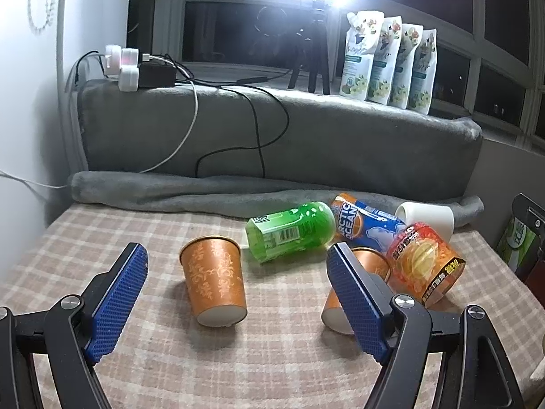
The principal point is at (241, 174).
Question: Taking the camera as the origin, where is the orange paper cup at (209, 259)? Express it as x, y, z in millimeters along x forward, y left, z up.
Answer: (274, 29, -89)

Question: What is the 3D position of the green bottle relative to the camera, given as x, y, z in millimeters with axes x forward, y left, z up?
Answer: (355, -91, -72)

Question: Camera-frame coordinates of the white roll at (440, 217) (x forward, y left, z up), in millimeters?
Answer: (354, -328, -72)

